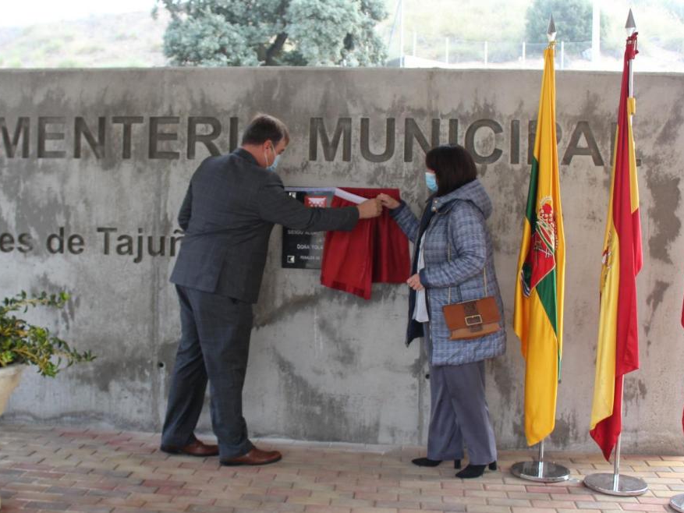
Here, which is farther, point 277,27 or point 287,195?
point 277,27

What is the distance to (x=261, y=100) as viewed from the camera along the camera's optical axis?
17.6 ft

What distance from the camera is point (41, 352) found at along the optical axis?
158 inches

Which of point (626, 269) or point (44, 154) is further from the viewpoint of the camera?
point (44, 154)

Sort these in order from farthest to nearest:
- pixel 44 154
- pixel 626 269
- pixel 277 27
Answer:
pixel 277 27 > pixel 44 154 > pixel 626 269

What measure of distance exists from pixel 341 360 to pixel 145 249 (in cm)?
147

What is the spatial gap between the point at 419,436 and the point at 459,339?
3.42 ft

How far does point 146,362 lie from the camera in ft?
18.2

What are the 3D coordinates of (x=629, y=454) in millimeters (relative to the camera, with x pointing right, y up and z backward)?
(1797, -1235, -5279)

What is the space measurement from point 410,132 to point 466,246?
1045 mm

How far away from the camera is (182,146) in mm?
5439

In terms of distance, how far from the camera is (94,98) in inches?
217

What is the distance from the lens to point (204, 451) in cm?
505

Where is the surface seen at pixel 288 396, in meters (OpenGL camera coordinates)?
(-0.35, -0.90, -5.43)

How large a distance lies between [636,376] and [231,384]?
2498mm

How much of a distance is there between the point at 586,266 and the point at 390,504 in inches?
78.0

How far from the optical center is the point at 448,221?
4650mm

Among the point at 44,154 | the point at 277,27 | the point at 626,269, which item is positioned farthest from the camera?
the point at 277,27

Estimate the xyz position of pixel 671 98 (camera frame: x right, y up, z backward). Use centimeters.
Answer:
(201, 96, -516)

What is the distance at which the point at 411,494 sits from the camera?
448 centimetres

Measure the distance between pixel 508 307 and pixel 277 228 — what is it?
1547mm

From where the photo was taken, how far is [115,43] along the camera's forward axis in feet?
178
